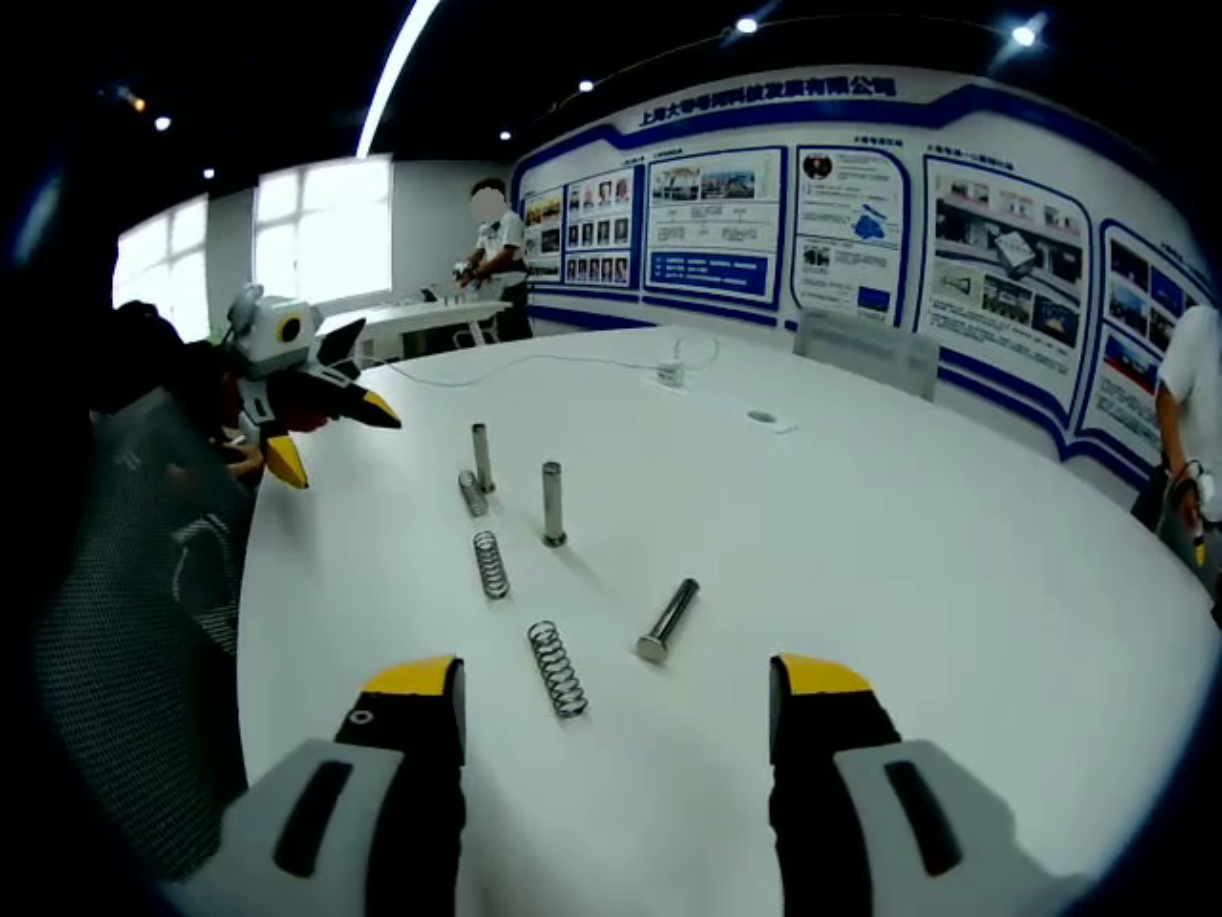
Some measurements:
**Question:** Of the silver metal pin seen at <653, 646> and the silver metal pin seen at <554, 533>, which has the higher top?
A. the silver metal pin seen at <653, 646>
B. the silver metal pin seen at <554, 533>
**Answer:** B

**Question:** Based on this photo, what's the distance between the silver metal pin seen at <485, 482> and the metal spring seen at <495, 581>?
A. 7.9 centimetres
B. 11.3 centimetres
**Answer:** B

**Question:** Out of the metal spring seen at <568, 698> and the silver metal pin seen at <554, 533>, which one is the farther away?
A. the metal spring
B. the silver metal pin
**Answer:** B

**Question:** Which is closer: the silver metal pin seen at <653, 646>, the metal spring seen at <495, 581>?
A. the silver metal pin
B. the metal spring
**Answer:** A

